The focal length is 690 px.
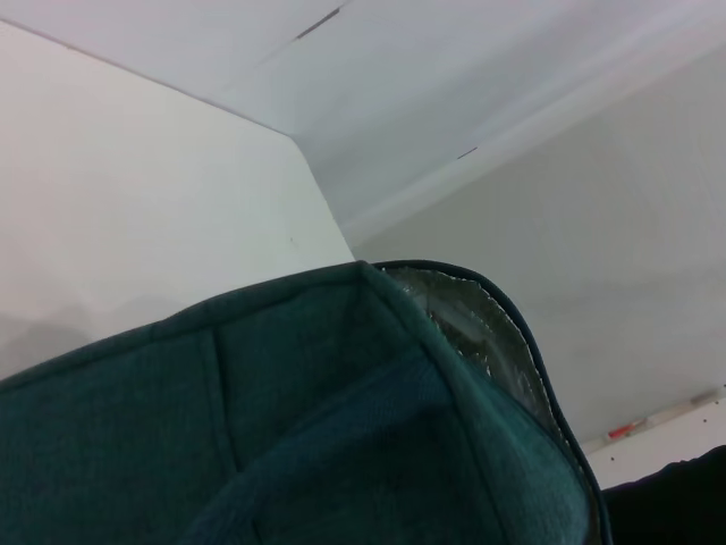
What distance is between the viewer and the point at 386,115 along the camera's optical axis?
2.868 ft

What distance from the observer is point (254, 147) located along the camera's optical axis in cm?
69.4

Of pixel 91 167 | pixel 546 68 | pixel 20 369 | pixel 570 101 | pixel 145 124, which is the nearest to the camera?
pixel 20 369

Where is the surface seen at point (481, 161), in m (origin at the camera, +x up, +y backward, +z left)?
(0.226, -1.369, -0.248)

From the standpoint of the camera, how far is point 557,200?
58.86 inches

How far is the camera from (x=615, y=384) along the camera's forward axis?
1539 millimetres

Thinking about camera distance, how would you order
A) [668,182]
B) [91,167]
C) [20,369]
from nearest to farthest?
[20,369] < [91,167] < [668,182]

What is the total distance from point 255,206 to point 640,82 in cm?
102.4

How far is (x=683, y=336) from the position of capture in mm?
1497

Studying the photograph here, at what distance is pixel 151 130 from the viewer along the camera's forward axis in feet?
1.715

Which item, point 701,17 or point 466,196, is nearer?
point 701,17

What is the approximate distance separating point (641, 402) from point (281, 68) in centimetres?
123.3

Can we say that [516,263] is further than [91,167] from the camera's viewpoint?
Yes

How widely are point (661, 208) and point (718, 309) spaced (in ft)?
0.809

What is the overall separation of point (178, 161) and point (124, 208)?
4.24 inches

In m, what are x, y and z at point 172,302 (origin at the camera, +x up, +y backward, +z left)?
(-0.017, -0.441, 0.116)

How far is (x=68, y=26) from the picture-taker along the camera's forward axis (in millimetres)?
451

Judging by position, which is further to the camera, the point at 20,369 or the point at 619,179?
the point at 619,179

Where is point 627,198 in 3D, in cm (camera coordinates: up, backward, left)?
(16.4, -146.8, -57.3)

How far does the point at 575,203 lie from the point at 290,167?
0.906 metres

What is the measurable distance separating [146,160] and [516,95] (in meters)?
0.694

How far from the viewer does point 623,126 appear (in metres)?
1.448

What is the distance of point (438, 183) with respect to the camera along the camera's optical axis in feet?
4.547
